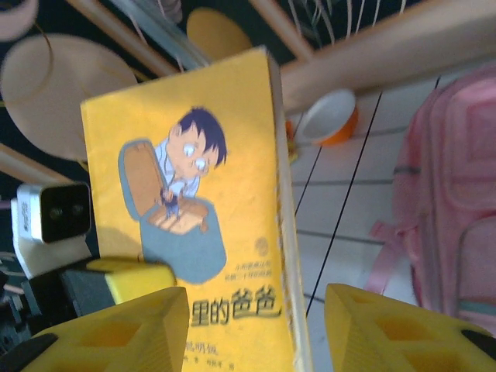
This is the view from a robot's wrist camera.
Question: What is the depth gap between the gripper fingertips and the pink strap near <391, 252>, along the approach direction only?
Answer: 25.8 centimetres

Question: What direction, left or right, puts the gripper in line with the pink strap near <391, 252>?
Answer: right

